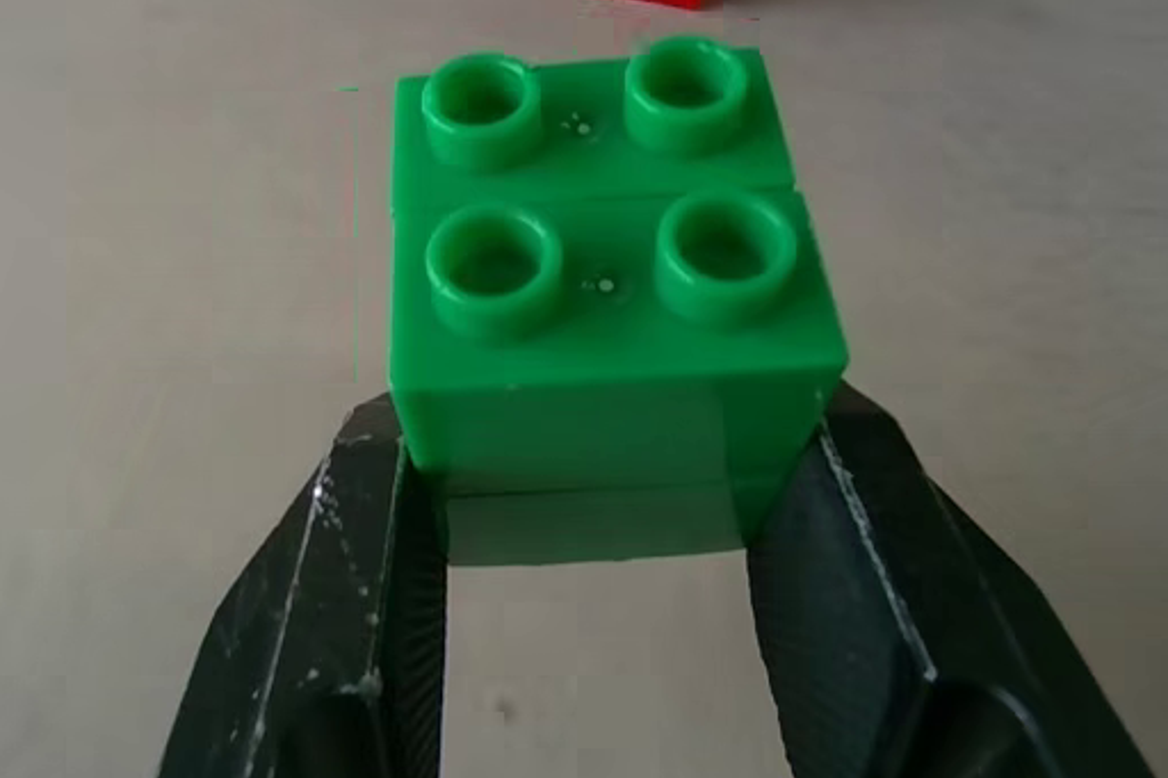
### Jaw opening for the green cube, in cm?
Probably around 3.4 cm.

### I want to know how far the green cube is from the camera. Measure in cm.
The green cube sits about 6.9 cm away.

